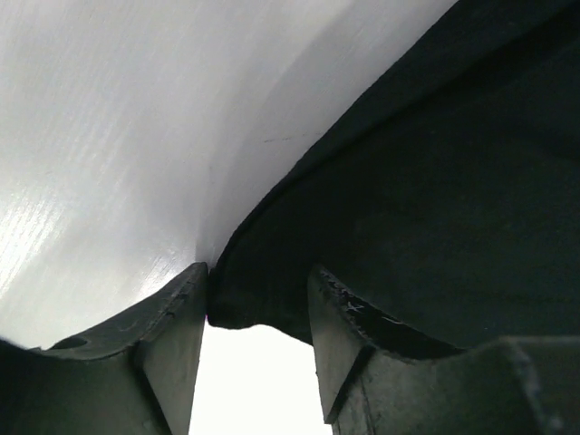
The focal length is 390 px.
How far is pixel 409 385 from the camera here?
1.97 inches

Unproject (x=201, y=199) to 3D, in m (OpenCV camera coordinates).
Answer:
(-0.031, -0.006, 0.133)

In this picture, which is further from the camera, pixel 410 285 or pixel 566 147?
pixel 410 285

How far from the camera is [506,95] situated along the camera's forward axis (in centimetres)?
11.9

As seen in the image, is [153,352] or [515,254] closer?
[153,352]

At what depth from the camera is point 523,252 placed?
147 millimetres

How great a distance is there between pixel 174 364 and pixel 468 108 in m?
0.110

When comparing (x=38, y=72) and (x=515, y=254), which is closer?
(x=38, y=72)

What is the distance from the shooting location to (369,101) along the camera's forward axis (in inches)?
4.67

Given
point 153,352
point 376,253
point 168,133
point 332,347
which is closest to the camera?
point 153,352

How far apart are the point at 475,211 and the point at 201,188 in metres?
0.094

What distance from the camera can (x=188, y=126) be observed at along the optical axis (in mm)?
120

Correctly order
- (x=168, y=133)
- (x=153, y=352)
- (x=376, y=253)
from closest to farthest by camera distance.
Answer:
1. (x=153, y=352)
2. (x=168, y=133)
3. (x=376, y=253)

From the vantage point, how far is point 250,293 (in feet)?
0.491

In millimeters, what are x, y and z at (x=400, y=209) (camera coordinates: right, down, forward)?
(37, -3, 137)

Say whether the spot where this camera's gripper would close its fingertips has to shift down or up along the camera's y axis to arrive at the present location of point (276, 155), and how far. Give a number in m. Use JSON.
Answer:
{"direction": "up", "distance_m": 0.041}

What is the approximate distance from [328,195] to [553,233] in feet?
0.270

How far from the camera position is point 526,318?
16.1cm

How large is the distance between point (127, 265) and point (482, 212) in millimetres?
129

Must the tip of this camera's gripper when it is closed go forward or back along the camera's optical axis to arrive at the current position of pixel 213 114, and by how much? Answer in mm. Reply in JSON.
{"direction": "back", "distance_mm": 29}

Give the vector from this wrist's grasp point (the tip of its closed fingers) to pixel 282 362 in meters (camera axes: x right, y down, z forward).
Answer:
(0.010, 0.044, 0.025)

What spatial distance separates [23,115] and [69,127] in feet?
0.046

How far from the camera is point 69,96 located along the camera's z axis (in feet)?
0.371

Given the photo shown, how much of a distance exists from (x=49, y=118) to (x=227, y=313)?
9.3 cm

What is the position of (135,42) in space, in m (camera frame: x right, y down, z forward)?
(-0.044, -0.050, 0.108)

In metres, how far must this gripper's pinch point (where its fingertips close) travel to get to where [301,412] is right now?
0.091

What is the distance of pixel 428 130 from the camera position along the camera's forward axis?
12.4cm
